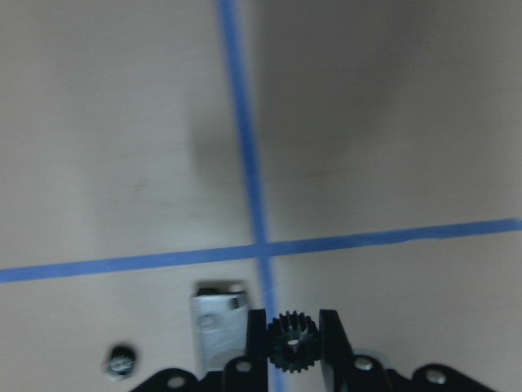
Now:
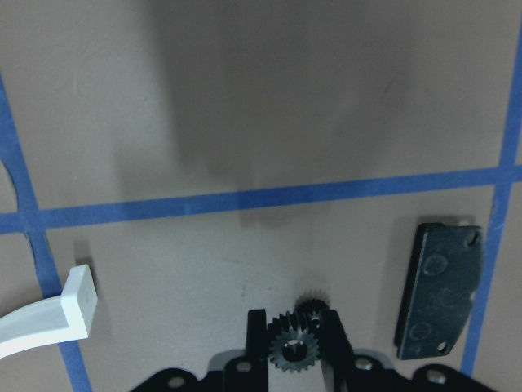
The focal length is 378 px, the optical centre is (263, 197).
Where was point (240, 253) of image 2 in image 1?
[47, 310]
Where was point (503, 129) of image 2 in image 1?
[249, 216]
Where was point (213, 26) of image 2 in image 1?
out of view
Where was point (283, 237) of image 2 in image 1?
[80, 298]
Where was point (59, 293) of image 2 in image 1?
out of view
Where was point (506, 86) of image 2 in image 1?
[242, 184]
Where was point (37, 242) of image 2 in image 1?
out of view
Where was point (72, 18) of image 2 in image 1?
out of view
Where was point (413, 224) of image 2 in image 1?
[189, 289]
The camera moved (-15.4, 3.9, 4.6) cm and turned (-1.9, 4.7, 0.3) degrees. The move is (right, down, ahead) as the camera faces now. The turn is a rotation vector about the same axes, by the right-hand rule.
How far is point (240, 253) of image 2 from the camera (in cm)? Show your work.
Same point in image 1: (47, 310)
Lens distortion: small
With the camera's turn undone = (47, 310) rotated by (1.9, -4.7, -0.3) degrees = (7, 303)
Shift in x = 7 - 240 = -233 px
Pixels from centre = 7 - 263 = -256 px
Depth = (focal length * move right - pixels from centre * move ahead) / shift = (378 * (-15.4) - (-256) * 4.6) / (-233) = (-5821.2 - (-1177.6)) / (-233) = -4643.6 / (-233) = 19.9 cm
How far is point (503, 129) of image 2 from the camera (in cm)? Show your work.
Same point in image 1: (249, 216)
Lens distortion: small
With the camera's turn undone = (249, 216) rotated by (1.9, -4.7, -0.3) degrees = (218, 204)
Shift in x = 218 - 503 = -285 px
Pixels from centre = 218 - 263 = -45 px
Depth = (focal length * move right - pixels from centre * move ahead) / shift = (378 * (-15.4) - (-45) * 4.6) / (-285) = (-5821.2 - (-207)) / (-285) = -5614.2 / (-285) = 19.7 cm
